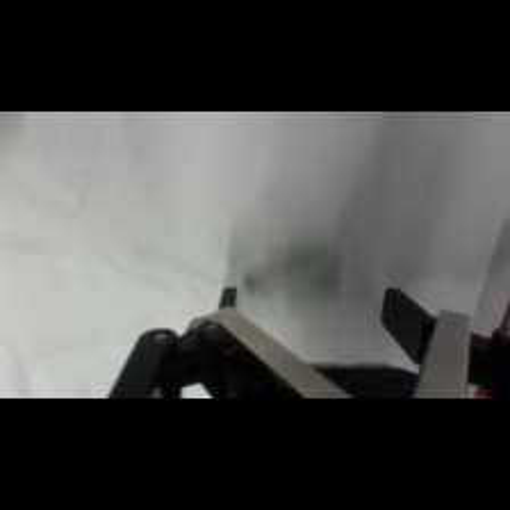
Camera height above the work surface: 17.1 cm
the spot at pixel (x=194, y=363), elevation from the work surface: 8.3 cm
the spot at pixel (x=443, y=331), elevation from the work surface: 7.5 cm
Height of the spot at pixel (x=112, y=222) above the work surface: 0.0 cm
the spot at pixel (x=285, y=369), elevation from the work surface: 10.0 cm
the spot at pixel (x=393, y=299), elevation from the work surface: 3.8 cm
